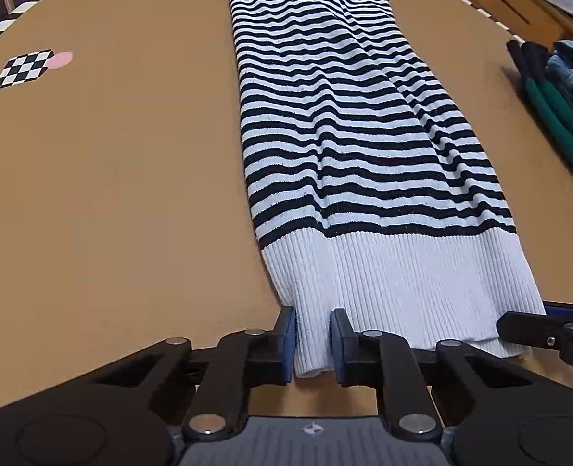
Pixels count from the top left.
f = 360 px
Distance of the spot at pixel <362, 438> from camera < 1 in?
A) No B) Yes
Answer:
A)
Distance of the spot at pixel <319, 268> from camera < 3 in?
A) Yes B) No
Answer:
B)
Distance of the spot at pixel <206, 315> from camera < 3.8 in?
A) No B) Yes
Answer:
A)
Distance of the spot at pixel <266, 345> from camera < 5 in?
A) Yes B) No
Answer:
A)
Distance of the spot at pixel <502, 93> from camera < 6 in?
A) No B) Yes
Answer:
A)
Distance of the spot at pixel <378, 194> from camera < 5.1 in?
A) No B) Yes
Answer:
A)
